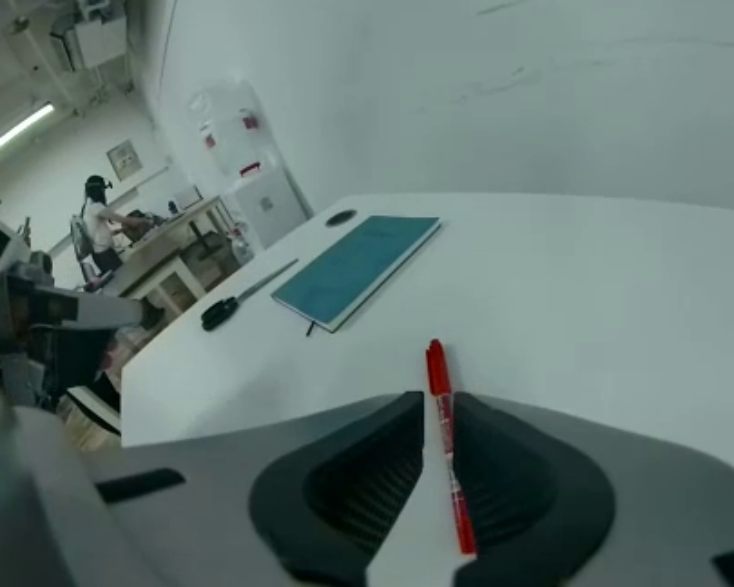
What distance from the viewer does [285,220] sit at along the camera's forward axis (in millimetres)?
1373

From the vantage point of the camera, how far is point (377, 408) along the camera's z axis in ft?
0.308

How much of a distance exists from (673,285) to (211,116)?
1551mm

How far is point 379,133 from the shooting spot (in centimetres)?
72.6

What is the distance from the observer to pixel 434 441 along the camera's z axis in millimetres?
167

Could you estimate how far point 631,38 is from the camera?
18.5 centimetres

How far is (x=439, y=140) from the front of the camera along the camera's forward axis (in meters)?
0.600

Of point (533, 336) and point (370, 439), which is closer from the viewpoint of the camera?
point (370, 439)

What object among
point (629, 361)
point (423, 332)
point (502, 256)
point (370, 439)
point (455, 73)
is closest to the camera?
point (370, 439)

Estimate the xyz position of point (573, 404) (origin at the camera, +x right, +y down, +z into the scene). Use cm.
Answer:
(12.6, 7.6, 13.8)

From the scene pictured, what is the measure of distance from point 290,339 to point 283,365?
3.4 centimetres

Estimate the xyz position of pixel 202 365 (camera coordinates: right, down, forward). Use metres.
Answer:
(-0.215, 0.095, 0.345)

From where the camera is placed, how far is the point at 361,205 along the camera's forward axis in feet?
1.854

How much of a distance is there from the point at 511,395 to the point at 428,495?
83mm

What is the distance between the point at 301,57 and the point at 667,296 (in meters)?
1.099

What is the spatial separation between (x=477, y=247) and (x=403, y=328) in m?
0.137

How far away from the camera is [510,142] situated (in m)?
0.471

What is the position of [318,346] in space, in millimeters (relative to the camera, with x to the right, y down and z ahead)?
(-50, 54, 283)

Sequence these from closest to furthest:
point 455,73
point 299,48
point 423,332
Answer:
point 423,332, point 455,73, point 299,48

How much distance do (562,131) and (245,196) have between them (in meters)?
1.274

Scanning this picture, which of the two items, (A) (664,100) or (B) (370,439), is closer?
(B) (370,439)

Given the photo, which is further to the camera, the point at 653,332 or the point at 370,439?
the point at 653,332

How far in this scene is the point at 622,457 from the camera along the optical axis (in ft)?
0.139
